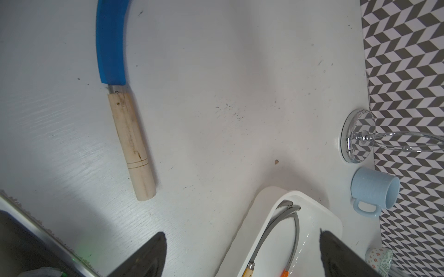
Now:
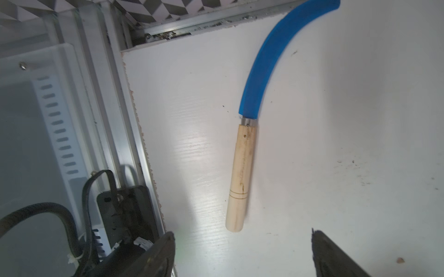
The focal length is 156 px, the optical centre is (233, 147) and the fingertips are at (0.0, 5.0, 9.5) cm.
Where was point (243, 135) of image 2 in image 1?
[116, 103]
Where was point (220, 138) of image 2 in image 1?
[92, 116]
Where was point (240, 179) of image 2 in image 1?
[131, 147]
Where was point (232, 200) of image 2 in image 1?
[133, 172]
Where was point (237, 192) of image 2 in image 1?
[134, 161]
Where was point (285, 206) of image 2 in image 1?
[188, 158]
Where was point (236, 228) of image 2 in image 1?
[149, 194]
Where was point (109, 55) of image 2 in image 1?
out of view
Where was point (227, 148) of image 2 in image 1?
[105, 122]
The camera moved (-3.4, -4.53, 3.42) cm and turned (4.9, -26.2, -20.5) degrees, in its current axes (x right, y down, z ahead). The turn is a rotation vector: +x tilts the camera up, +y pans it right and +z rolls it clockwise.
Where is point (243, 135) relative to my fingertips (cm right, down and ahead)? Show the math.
Match in image 1: (116, 103)
Lens distortion: small
With the camera's turn undone = (116, 103) rotated by (-4.9, 26.2, 20.5) degrees = (219, 104)
Shift in y = 104 - 135 = -31 px
Pixels from centre = 104 - 147 = -43 px
Depth = (focal length · move down - pixels from centre · move ahead) / shift = (156 · (-4.53) - (-43) · 3.42) / (-31) = (-706.68 - (-147.06)) / (-31) = -559.62 / (-31) = 18.1 cm
Right of the camera = (x - centre x) · depth / focal length = (243 - 233) · 18.1 / 156 = 1.2 cm
Down from the camera = (y - centre y) · depth / focal length = (135 - 147) · 18.1 / 156 = -1.4 cm
From the fingertips = (right, down, depth) - fingertips = (1.2, -1.4, 18.1) - (0.0, 5.0, 9.5) = (1.2, -6.4, 8.6) cm
Between the fingers? no
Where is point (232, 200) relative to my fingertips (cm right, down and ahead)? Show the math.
Match in image 1: (133, 172)
Lens distortion: small
With the camera's turn undone = (133, 172) rotated by (-4.9, 26.2, 20.5) degrees = (210, 161)
Shift in y = 161 - 200 = -39 px
Pixels from centre = 161 - 147 = 14 px
Depth = (focal length · move down - pixels from centre · move ahead) / shift = (156 · (-4.53) - 14 · 3.42) / (-39) = (-706.68 - 47.88) / (-39) = -754.56 / (-39) = 19.3 cm
Right of the camera ≈ -0.2 cm
Down from the camera ≈ 6.3 cm
From the fingertips = (right, down, depth) - fingertips = (-0.2, 6.3, 19.3) - (0.0, 5.0, 9.5) = (-0.2, 1.3, 9.8) cm
Between the fingers? no
